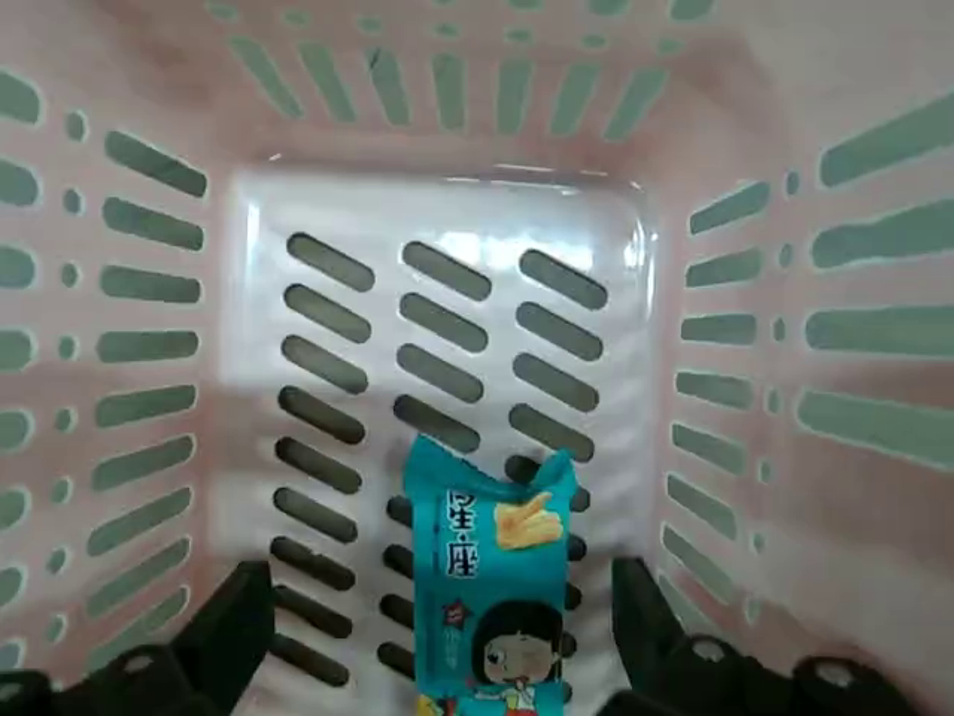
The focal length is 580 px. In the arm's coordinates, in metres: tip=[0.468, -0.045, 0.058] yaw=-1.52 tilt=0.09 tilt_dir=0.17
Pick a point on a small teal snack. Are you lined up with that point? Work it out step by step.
Small teal snack: at (491, 583)
Where the gripper would land: (450, 543)
Gap right in the image ≈ 0.012 m
Gap up in the image ≈ -0.012 m
Image right, in the arm's axes = (cos(yaw), sin(yaw)) = (cos(-1.52), sin(-1.52)) = (0.051, -0.999)
Image up, in the arm's axes = (-sin(yaw), cos(yaw)) = (0.999, 0.051)
Move = gap right * image right + gap up * image up = 0.012 * (0.051, -0.999) + (-0.012) * (0.999, 0.051) = (-0.011, -0.013) m
New position = tip + move = (0.468, -0.045) + (-0.011, -0.013) = (0.457, -0.058) m
Distance to move = sqrt((-0.011)^2 + (-0.013)^2) = 0.017 m
Lined up (within 0.02 m)? 0.017 < 0.02, so yes
